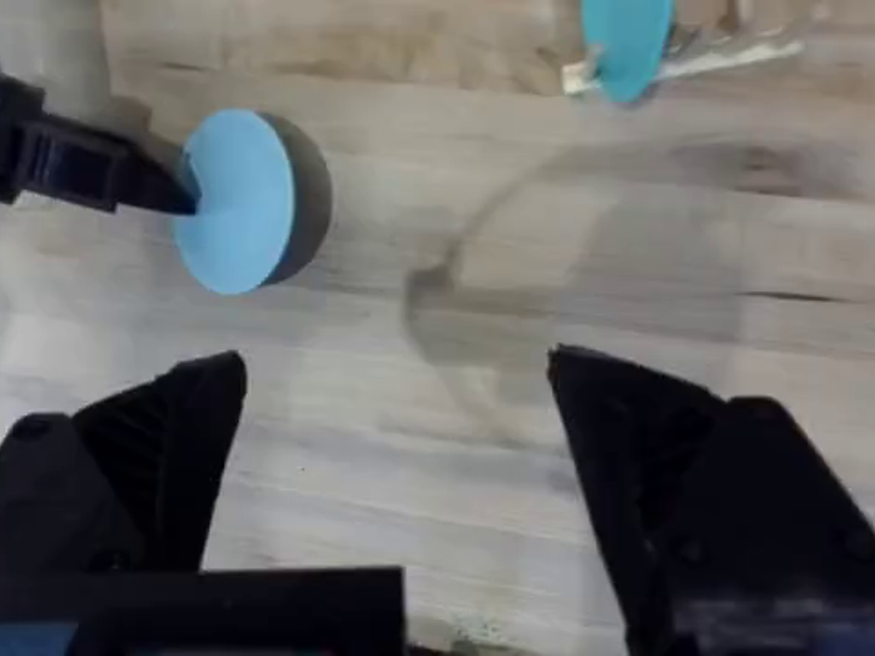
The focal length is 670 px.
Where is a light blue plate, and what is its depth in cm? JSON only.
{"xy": [232, 239], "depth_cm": 41.4}
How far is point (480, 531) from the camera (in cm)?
44.7
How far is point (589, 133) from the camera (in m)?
0.401
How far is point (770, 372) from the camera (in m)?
0.402
